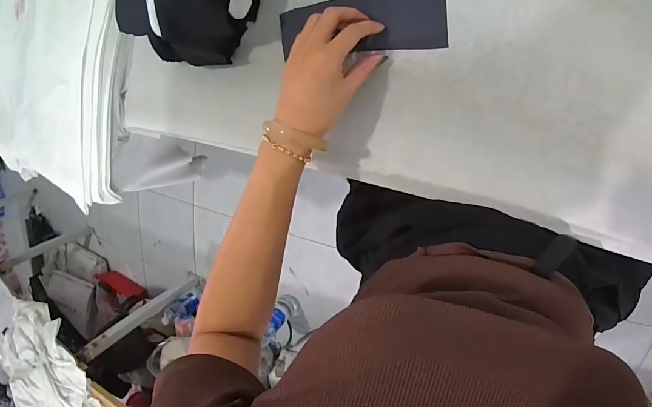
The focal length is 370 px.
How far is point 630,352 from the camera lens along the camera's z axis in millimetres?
966

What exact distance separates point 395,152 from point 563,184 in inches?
7.22

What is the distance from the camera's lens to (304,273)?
4.548 feet

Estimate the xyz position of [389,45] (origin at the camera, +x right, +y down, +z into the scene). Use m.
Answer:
(0.058, -0.164, 0.356)

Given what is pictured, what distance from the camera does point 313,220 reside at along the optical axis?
51.50 inches

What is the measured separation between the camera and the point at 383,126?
1.272ft

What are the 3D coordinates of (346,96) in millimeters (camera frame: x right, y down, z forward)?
(16, -100, 339)

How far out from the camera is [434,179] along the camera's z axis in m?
0.382

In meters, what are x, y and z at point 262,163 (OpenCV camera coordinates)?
(-0.060, -0.037, 0.342)

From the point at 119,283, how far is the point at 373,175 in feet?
6.292

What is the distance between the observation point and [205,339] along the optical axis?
345 millimetres

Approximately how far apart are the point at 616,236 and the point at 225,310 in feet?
1.386

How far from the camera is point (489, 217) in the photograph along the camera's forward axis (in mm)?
373

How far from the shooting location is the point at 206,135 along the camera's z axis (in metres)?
0.469

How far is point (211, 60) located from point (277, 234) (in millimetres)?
232

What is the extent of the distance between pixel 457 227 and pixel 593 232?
0.512 feet

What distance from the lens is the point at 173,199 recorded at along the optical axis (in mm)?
1592
